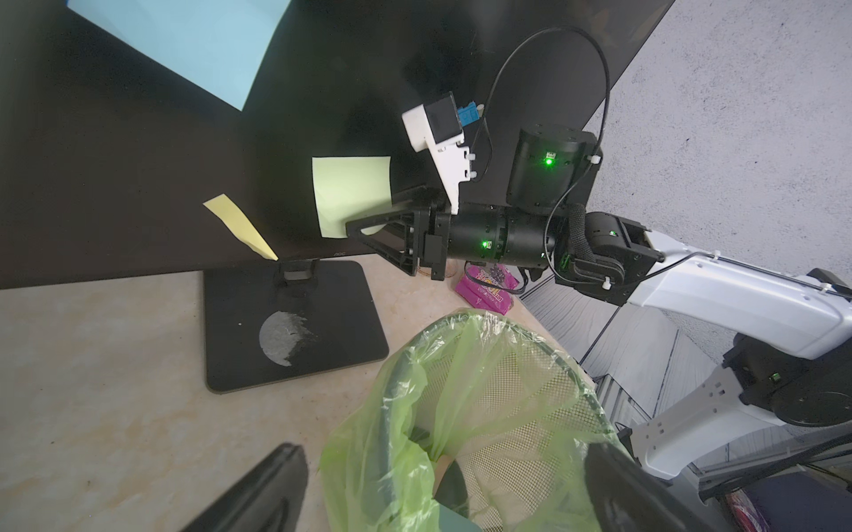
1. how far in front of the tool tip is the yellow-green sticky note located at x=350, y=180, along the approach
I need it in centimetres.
Something like 24.8 centimetres.
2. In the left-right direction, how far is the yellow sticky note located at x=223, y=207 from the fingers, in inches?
7.4 inches to the left, approximately.
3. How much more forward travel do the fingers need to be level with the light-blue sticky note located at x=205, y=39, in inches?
6.2 inches or so.
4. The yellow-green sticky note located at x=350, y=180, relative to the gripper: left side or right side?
It's left for the yellow-green sticky note located at x=350, y=180.
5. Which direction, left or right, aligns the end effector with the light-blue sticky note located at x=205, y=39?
That's left.
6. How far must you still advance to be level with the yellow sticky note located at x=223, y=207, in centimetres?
The yellow sticky note located at x=223, y=207 is 20.2 centimetres ahead.
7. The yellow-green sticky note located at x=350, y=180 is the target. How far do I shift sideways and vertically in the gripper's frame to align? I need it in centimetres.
The sideways and vertical offset from the gripper's axis to the yellow-green sticky note located at x=350, y=180 is 8.3 centimetres to the left and 3.3 centimetres up.
